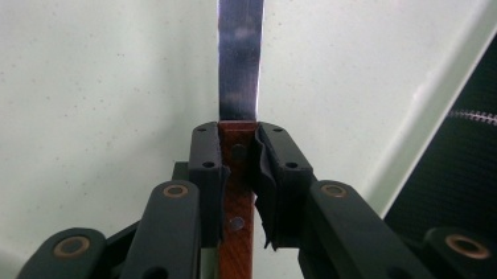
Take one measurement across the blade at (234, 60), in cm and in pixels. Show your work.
Real size ≈ 1.3 cm
Opposite edges: (220, 60), (259, 60)
Apparent size = 259 - 220 = 39 px
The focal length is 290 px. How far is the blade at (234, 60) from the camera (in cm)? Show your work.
Distance from the camera = focal length * real size / apparent size = 290 * 1.3 / 39 = 9.7 cm
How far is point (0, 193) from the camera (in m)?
0.10
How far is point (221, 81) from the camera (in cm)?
9.6
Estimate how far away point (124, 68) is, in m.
0.11
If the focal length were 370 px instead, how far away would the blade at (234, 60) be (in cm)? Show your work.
Distance from the camera = focal length * real size / apparent size = 370 * 1.3 / 39 = 12.3 cm
